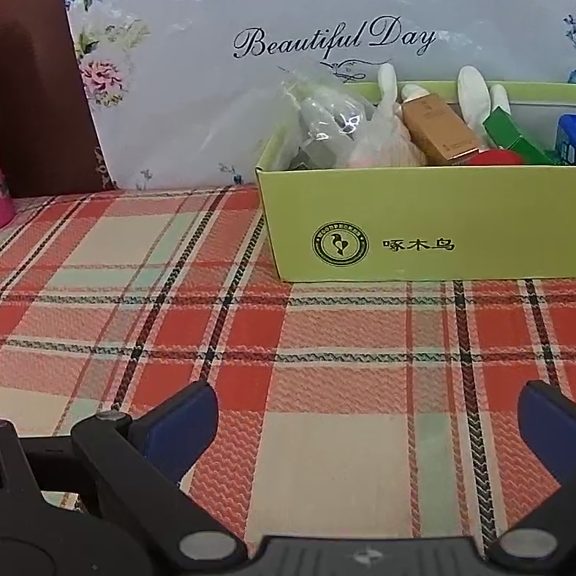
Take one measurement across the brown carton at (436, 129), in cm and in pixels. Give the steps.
Actual size ≈ 3.7 cm
Endpoints: (416, 144), (457, 114)
Size in the image = √((457 - 416)² + (144 - 114)²) = 51 px
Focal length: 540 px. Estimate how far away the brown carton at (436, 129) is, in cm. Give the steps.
Depth = focal length · actual size / size in the image = 540 · 3.7 / 51 = 39.2 cm
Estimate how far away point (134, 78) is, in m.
0.450
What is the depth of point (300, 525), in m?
0.230
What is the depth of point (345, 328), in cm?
33.4
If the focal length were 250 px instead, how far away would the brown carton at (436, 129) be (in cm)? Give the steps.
Depth = focal length · actual size / size in the image = 250 · 3.7 / 51 = 18.1 cm
